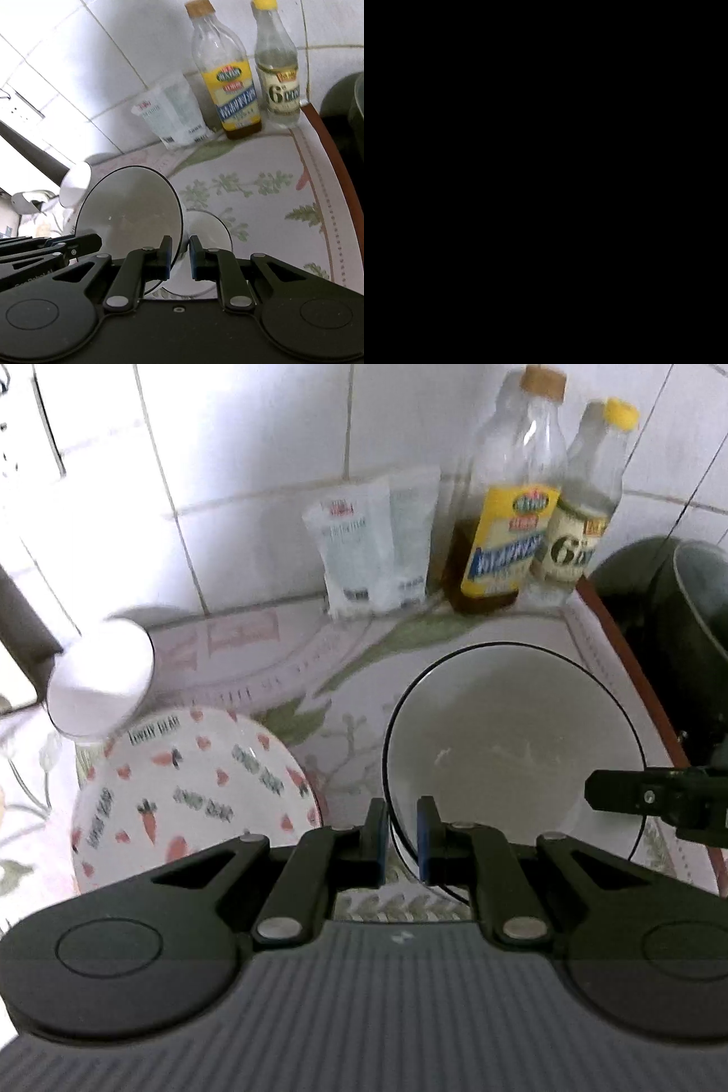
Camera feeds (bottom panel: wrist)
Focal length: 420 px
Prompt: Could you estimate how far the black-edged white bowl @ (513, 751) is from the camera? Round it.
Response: 19 centimetres

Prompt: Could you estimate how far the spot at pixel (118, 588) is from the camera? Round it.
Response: 34 centimetres

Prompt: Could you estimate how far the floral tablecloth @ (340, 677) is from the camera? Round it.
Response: 38 centimetres

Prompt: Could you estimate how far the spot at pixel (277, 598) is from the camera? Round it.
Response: 42 centimetres

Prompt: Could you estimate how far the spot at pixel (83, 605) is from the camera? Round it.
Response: 34 centimetres

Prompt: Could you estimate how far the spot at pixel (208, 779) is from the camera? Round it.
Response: 31 centimetres

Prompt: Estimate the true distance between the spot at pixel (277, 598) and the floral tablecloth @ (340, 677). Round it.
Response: 12 centimetres

